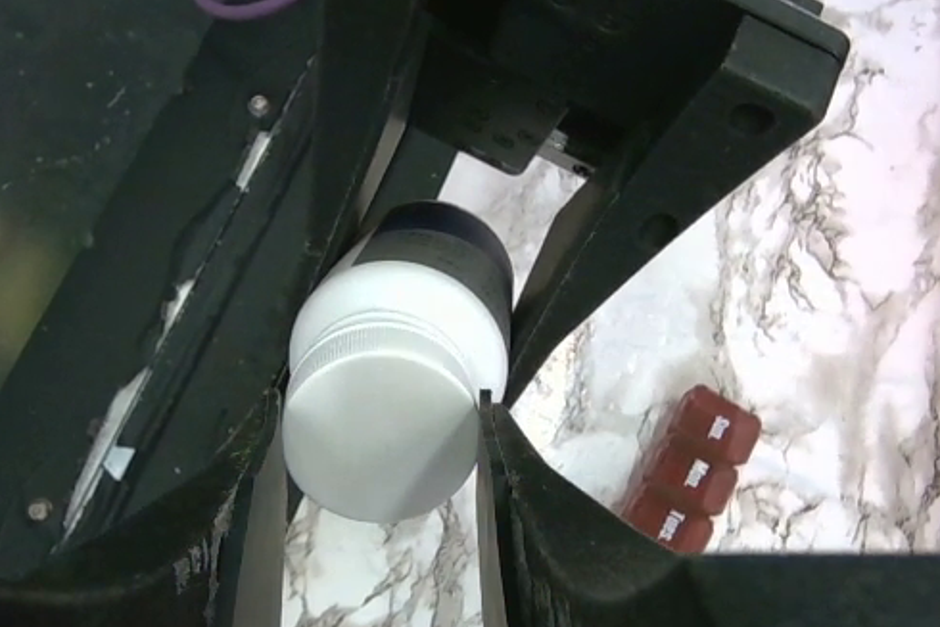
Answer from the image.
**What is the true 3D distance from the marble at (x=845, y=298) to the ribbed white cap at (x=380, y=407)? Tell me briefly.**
Just about 37.4 cm.

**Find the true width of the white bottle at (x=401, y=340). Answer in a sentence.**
I'd estimate 4.8 cm.

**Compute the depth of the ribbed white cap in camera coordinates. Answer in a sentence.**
I'd say 14.1 cm.

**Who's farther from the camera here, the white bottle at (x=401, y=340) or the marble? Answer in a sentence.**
The marble lies farther out.

